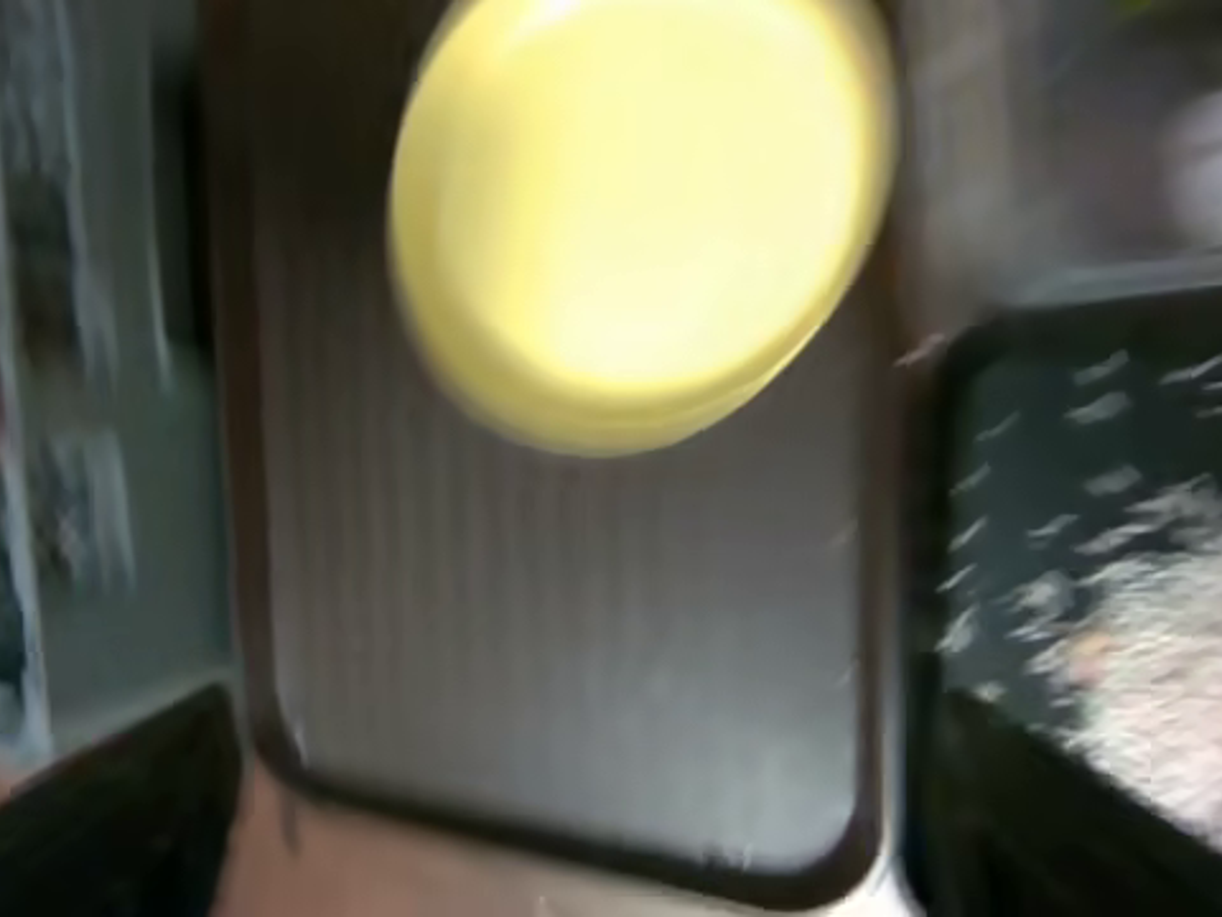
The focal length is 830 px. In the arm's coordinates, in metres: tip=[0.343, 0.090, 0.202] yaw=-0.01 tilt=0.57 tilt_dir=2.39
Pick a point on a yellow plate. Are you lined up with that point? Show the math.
Yellow plate: pixel (645, 151)
Where the gripper would land: (835, 525)
Offset right in the image: about -0.069 m
Offset up in the image: about 0.134 m
Image right, in the arm's axes = (cos(yaw), sin(yaw)) = (cos(-0.01), sin(-0.01)) = (1.000, -0.010)
Image up, in the arm's axes = (-sin(yaw), cos(yaw)) = (0.010, 1.000)
Move = offset right * image right + offset up * image up = -0.069 * (1.000, -0.010) + 0.134 * (0.010, 1.000) = (-0.068, 0.135) m
Target = tip + move = (0.343, 0.090) + (-0.068, 0.135) = (0.275, 0.225) m
Length of the move = sqrt((-0.068)^2 + 0.135^2) = 0.151 m
Lined up (within 0.02 m)? 0.151 >= 0.02, so no
